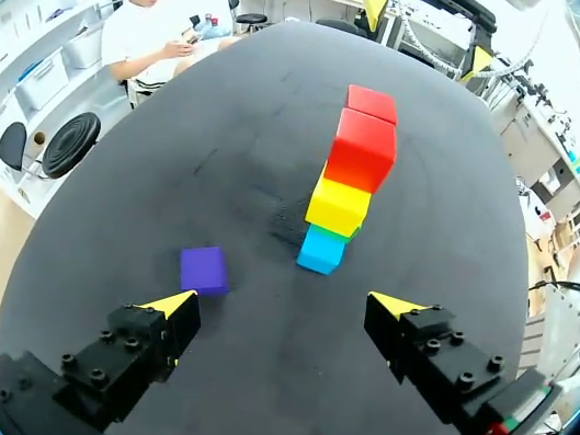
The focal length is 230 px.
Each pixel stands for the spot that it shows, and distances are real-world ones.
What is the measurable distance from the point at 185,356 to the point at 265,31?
0.673 meters

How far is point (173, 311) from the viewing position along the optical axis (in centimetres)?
7.8

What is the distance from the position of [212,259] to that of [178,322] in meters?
0.083

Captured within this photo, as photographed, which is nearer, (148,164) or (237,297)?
(237,297)

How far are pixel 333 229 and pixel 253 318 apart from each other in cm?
9.7

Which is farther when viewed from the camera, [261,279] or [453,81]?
[453,81]

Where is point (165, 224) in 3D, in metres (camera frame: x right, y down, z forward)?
(-0.118, 0.007, 0.197)

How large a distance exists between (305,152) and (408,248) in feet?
0.499

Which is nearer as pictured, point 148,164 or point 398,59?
point 148,164

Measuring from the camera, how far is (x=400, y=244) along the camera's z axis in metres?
0.212

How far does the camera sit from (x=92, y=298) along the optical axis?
0.150 meters

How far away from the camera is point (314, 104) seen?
30.0cm

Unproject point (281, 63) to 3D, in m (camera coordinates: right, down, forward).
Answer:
(-0.014, -0.285, 0.357)

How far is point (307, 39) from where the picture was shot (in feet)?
1.447

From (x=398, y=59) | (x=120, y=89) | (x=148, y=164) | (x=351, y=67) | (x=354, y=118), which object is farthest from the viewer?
(x=120, y=89)

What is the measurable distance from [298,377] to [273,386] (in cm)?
2.1

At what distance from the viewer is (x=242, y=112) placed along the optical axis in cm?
27.7

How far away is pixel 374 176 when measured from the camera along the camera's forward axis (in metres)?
0.112

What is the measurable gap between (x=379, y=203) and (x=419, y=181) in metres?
0.077

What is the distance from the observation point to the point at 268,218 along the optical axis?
211 mm

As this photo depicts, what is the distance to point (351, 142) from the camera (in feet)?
0.337

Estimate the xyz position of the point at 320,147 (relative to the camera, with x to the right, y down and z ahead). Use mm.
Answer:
(36, -82, 260)

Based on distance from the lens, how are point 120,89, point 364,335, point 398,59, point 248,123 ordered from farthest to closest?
point 120,89 → point 398,59 → point 248,123 → point 364,335
